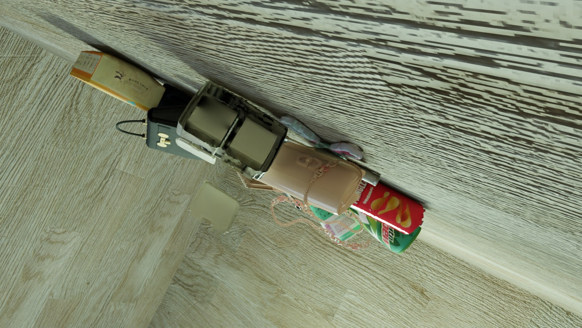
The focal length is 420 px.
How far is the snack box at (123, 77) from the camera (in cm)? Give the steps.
Opposite edges: (77, 58), (160, 100)
Real size ≈ 20.5 cm
Size in pixels = √((160 − 77)² + (100 − 58)²) = 93 px
Depth = focal length × real size / size in pixels = 420 × 20.5 / 93 = 92.6 cm
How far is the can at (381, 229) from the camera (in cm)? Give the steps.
Opposite edges: (352, 210), (421, 228)
Real size ≈ 15.1 cm
Size in pixels = √((421 − 352)² + (228 − 210)²) = 71 px
Depth = focal length × real size / size in pixels = 420 × 15.1 / 71 = 89.3 cm
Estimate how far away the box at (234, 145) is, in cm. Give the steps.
Opposite edges: (260, 110), (191, 215)
Real size ≈ 18.2 cm
Size in pixels = √((260 − 191)² + (215 − 110)²) = 126 px
Depth = focal length × real size / size in pixels = 420 × 18.2 / 126 = 60.7 cm
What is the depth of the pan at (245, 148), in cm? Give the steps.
Opposite edges: (246, 101), (246, 187)
Real size ≈ 17.3 cm
Size in pixels = 187 − 101 = 86 px
Depth = focal length × real size / size in pixels = 420 × 17.3 / 86 = 84.5 cm
